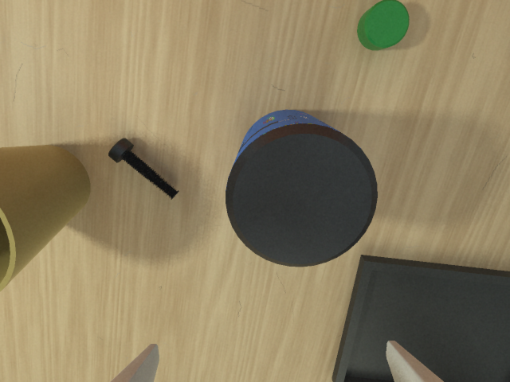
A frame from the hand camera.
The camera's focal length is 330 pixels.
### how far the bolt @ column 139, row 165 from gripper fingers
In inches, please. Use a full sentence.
The gap from the gripper tips to the bolt @ column 139, row 165 is around 6.8 in.

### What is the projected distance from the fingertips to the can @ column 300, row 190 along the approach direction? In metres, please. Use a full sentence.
The can @ column 300, row 190 lies ahead of the gripper tips, along the gripper axis, by 0.033 m.

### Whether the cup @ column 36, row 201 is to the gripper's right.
No

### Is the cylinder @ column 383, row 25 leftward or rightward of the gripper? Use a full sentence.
With respect to the fingers, the cylinder @ column 383, row 25 is located on the right.

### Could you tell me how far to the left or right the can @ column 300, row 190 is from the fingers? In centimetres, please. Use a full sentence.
Taken left-right from the claw, the can @ column 300, row 190 is located 1.3 cm to the right.

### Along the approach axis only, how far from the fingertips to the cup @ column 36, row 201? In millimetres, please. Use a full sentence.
The axial distance from the jaws to the cup @ column 36, row 201 is 67 mm.

